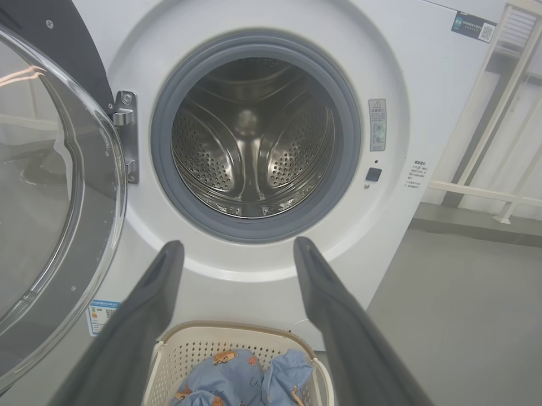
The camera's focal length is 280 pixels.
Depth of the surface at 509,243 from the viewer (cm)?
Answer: 141.0 centimetres, roughly.
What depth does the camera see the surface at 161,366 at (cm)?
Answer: 43.9 centimetres.
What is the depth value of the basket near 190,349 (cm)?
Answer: Around 51.6 centimetres.
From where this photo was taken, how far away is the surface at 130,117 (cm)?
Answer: I'd estimate 36.3 centimetres.
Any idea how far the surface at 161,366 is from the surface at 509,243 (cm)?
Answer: I get 164.3 centimetres.
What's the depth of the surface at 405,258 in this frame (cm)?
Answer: Depth: 112.3 centimetres.
